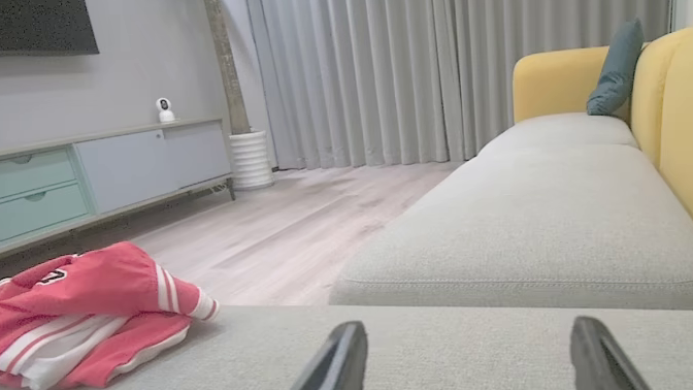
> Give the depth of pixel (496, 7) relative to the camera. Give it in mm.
3651 mm
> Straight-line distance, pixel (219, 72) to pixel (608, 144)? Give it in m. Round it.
3.14 m
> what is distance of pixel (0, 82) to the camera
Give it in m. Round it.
2.72 m
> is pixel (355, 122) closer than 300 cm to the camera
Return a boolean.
false
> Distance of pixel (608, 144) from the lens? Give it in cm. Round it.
146 cm
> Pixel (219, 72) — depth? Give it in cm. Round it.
405 cm
